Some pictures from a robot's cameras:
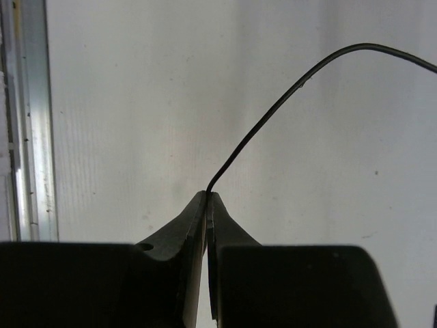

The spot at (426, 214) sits 496 millimeters from the camera.
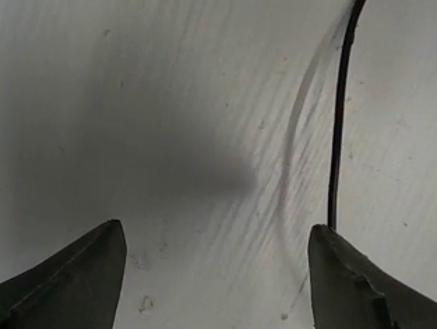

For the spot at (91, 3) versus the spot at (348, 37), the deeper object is the spot at (348, 37).
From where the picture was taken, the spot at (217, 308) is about 175 millimeters away.
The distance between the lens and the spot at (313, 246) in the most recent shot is 144 millimeters.
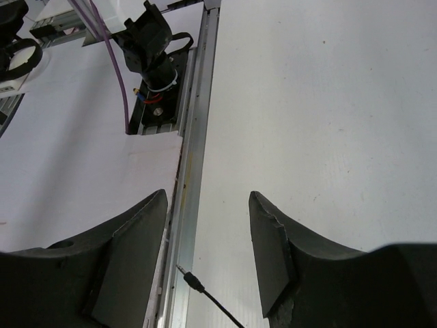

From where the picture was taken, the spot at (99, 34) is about 743 millimeters away.
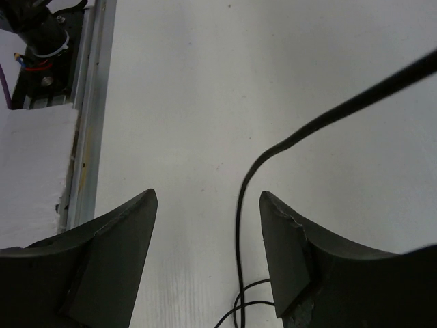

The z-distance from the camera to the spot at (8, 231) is 325 millimeters.
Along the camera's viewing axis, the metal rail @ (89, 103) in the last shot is 407 millimeters out.
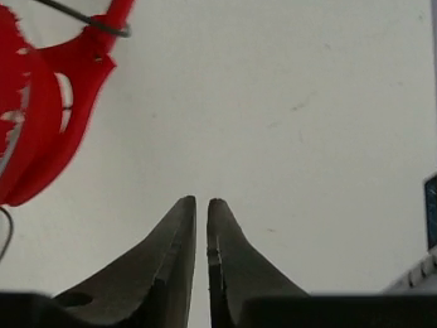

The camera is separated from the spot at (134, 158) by 400 millimeters.
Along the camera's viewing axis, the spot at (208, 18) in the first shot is 341 millimeters out.
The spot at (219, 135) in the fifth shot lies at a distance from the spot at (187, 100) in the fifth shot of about 47 millimeters.
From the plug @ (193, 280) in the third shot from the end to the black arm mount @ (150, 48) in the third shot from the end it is 357 millimeters.
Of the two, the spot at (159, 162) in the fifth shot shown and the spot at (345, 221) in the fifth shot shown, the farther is the spot at (345, 221) in the fifth shot shown.
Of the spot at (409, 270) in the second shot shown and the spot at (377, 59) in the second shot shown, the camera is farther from the spot at (409, 270) in the second shot shown.
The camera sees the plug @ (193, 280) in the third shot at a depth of 324 millimeters.
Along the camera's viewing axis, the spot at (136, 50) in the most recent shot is 385 millimeters out.
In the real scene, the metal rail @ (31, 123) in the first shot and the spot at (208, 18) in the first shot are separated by 247 millimeters, point to point.
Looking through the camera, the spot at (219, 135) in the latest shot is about 443 millimeters away.
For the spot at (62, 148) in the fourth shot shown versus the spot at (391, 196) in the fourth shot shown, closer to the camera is the spot at (391, 196) in the fourth shot shown.
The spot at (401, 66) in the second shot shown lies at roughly 167 millimeters from the camera.
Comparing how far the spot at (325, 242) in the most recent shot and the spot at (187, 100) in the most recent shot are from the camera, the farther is the spot at (325, 242) in the most recent shot.
